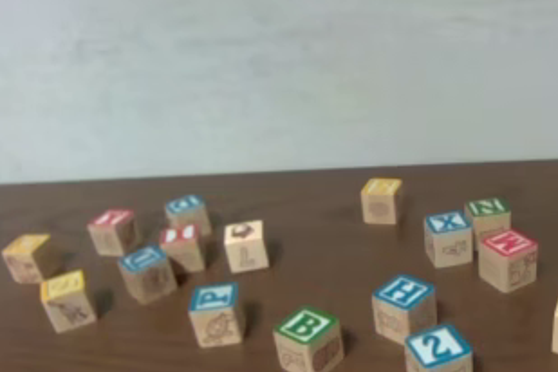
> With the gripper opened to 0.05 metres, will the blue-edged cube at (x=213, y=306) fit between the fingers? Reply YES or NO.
YES
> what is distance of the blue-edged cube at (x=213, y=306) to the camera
Estimated at 14.9 inches.
